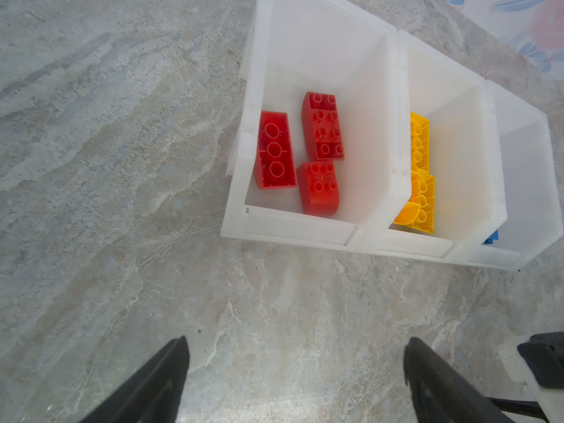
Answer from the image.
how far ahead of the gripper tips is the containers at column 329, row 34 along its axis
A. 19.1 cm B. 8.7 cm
A
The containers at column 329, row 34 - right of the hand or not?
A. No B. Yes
B
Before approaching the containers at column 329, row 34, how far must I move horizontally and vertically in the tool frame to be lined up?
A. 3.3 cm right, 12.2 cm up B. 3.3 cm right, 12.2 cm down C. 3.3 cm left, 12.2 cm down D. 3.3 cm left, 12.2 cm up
A
